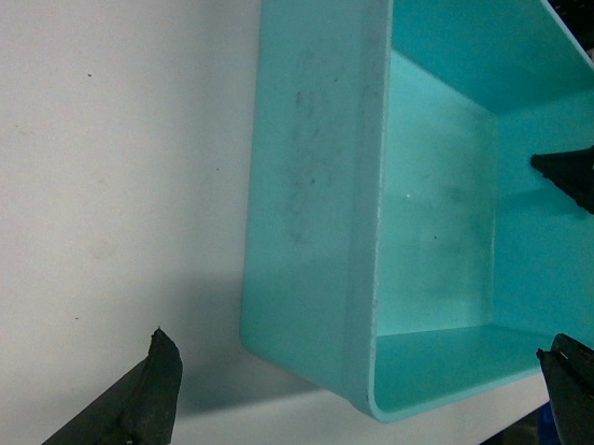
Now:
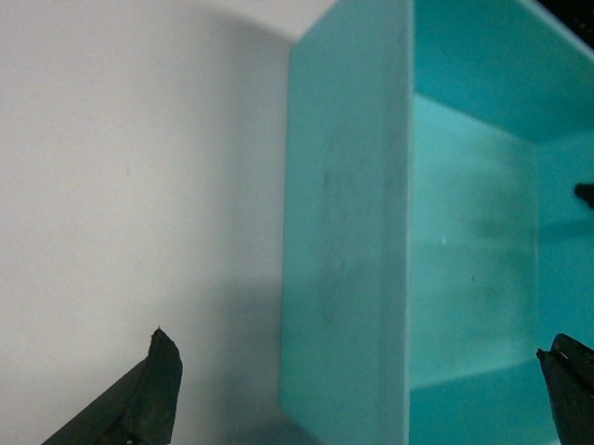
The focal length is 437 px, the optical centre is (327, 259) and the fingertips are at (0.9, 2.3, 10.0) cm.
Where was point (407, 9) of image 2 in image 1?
out of view
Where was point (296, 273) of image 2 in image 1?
[263, 197]
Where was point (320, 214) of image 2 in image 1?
[291, 130]
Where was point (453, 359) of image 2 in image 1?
[415, 312]
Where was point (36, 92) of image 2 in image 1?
out of view
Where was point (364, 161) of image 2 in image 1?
[338, 77]
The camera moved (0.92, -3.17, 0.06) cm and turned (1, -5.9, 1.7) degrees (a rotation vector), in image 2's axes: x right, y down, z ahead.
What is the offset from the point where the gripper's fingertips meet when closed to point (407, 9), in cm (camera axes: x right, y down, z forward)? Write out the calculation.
Match in image 1: out of view, so can't triangulate
Depth ≈ 16.1 cm
Right of the camera ≈ 3.0 cm
Down from the camera ≈ -9.4 cm
Offset = (right, down, depth) - fingertips = (3.0, -9.4, 16.1) - (0.9, 2.3, 10.0) = (2.1, -11.7, 6.1) cm
If I closed now, would that point be between the fingertips? no
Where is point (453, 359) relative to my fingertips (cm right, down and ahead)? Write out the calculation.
Match in image 1: (415, 312)
Lens distortion: small
Without the rotation = (415, 312) rotated by (-1, 5.9, -1.7) degrees = (465, 318)
Shift in y = 318 - 359 = -41 px
Pixels from centre = 318 - 259 = 59 px
Depth = (focal length · move down - pixels from centre · move ahead) / shift = (437 · (-3.17) - 59 · 0.06) / (-41) = (-1385.29 - 3.54) / (-41) = -1388.83 / (-41) = 33.9 cm
Right of the camera = (x - centre x) · depth / focal length = (453 - 327) · 33.9 / 437 = 9.8 cm
Down from the camera = (y - centre y) · depth / focal length = (359 - 259) · 33.9 / 437 = 7.8 cm
Offset = (right, down, depth) - fingertips = (9.8, 7.8, 33.9) - (0.9, 2.3, 10.0) = (8.9, 5.5, 23.9) cm
If I closed now, would that point be between the fingertips? no
